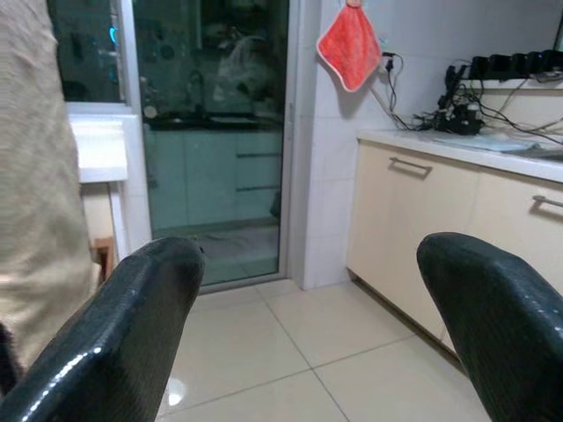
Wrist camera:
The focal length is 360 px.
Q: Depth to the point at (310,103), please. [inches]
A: Approx. 52.0 in
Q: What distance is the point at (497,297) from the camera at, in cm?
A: Approx. 7.2 cm
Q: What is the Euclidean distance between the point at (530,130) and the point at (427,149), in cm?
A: Approx. 50.2 cm
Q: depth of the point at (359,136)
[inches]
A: Approx. 56.0 in
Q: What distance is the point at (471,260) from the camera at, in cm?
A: Approx. 7.8 cm
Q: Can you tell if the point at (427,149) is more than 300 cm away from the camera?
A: Nope
